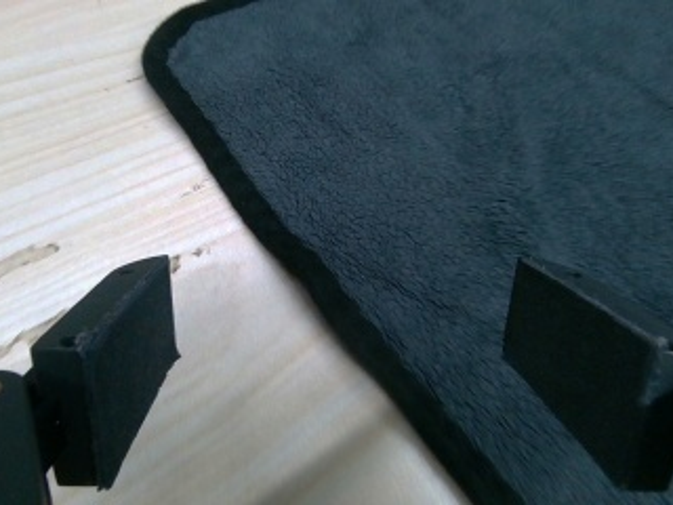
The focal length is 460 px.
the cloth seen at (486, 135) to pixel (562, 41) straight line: 8.2 centimetres
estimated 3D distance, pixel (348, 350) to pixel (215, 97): 11.0 centimetres
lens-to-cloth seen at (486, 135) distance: 18.5 centimetres
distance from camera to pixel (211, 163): 15.9 centimetres
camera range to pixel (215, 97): 17.5 centimetres
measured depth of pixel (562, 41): 22.4 centimetres
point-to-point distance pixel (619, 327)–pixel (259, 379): 8.7 centimetres
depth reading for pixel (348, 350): 13.4 centimetres
